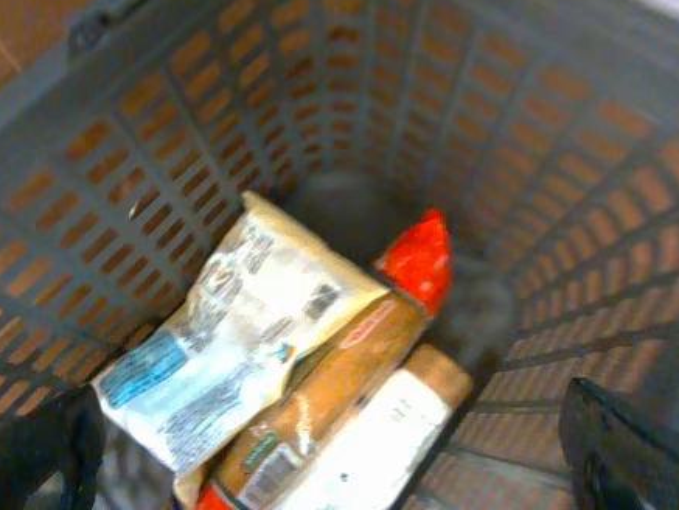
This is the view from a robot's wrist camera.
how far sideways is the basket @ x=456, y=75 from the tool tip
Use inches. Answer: right: 2.8
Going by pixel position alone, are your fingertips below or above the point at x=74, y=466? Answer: above
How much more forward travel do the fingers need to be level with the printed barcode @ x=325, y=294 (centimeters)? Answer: 22.6
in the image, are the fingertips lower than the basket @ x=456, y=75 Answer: yes
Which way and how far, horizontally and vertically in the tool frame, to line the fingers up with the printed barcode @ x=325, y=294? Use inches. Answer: left: 0.3, down: 4.8
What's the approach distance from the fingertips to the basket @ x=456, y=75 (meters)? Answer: 0.237
